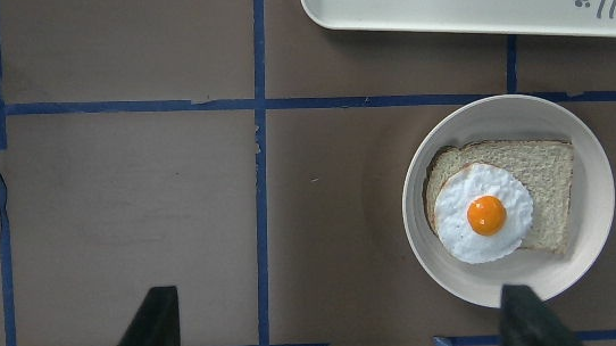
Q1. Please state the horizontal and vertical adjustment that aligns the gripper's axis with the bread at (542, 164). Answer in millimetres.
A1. 217 millimetres right and 31 millimetres down

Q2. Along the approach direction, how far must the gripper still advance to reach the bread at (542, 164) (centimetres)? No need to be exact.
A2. 33 centimetres

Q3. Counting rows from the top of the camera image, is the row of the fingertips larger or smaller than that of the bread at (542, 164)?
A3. larger

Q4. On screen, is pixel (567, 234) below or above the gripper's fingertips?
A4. above

